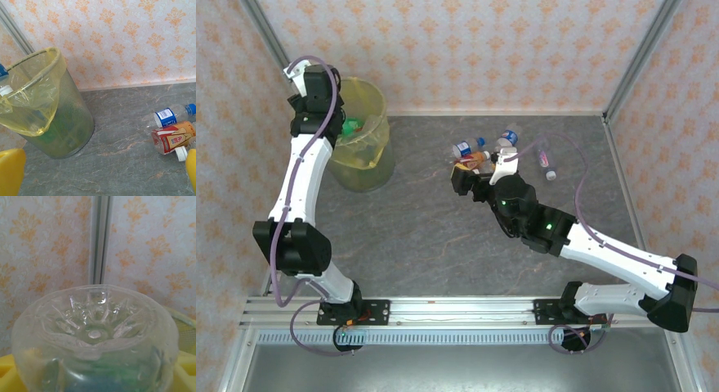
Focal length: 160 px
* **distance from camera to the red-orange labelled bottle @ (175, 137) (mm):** 364
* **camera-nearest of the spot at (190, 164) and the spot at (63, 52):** spot at (190, 164)
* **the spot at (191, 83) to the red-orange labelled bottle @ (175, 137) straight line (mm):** 270
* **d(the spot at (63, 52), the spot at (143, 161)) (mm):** 567
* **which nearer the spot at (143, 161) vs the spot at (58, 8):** spot at (143, 161)
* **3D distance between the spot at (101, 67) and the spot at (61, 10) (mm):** 269
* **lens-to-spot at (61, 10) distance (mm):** 597
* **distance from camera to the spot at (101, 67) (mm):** 712
